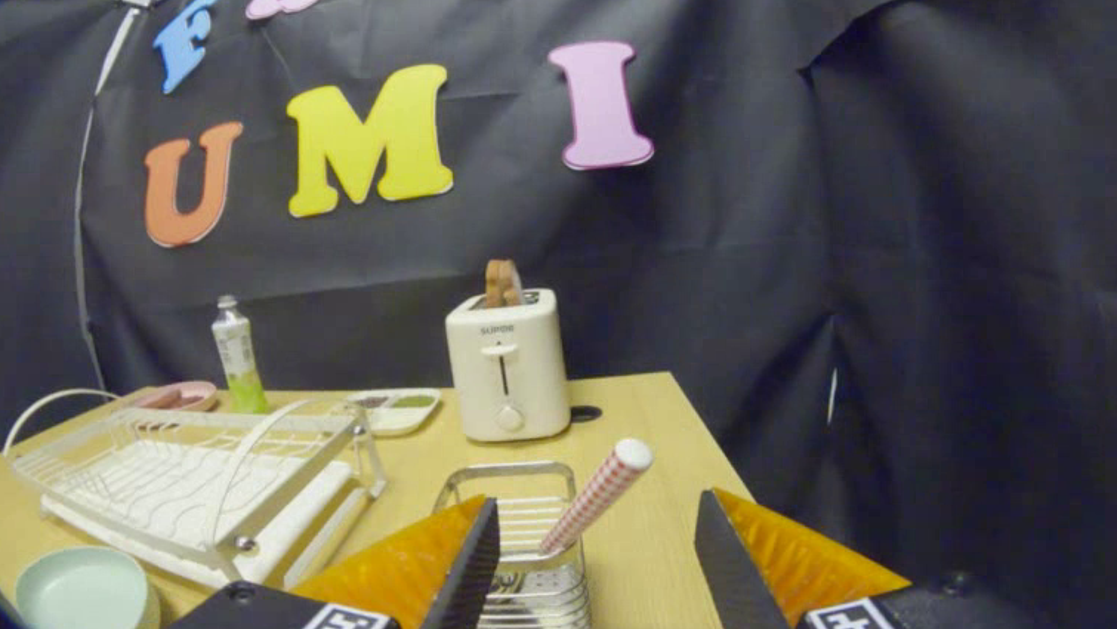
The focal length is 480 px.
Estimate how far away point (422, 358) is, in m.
0.861
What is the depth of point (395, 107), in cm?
80.7
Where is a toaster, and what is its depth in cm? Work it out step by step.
Location: (508, 363)
Edge pixels: (451, 373), (562, 359)
Span in the image = √((562 − 451)² + (373 − 359)²) = 112 px
True span ≈ 12.6 cm
Distance = focal length × true span / span in the image = 480 × 12.6 / 112 = 54.0 cm
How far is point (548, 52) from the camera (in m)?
0.823
